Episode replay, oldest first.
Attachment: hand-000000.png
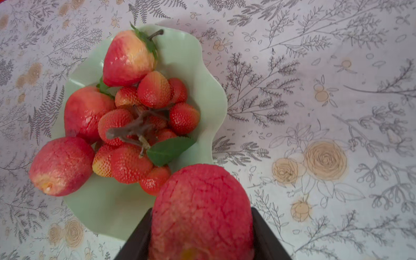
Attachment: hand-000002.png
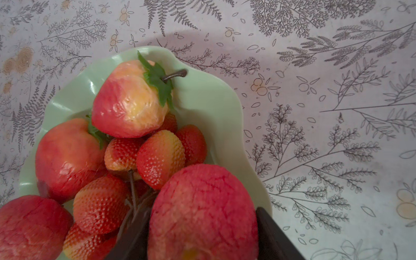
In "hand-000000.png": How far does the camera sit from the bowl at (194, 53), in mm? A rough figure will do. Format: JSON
{"value_mm": 190}

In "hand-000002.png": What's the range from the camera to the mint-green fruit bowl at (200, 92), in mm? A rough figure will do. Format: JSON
{"value_mm": 137}

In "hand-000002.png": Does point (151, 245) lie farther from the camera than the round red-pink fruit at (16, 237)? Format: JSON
{"value": false}

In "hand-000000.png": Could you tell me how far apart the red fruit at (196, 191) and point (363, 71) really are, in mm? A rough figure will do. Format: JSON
{"value_mm": 225}

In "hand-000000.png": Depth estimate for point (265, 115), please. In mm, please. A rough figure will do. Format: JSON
{"value_mm": 215}

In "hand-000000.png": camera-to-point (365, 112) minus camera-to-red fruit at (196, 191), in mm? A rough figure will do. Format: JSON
{"value_mm": 111}

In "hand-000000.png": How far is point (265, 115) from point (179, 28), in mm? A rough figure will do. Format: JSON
{"value_mm": 181}

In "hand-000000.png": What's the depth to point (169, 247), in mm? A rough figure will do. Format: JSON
{"value_mm": 72}

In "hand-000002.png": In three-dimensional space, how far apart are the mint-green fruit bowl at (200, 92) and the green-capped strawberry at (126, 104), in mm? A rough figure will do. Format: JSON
{"value_mm": 54}

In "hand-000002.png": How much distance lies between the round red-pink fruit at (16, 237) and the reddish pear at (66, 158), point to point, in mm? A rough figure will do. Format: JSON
{"value_mm": 54}

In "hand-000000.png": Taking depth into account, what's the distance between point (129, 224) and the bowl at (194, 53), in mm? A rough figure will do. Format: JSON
{"value_mm": 184}

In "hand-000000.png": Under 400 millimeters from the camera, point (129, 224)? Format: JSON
{"value": true}

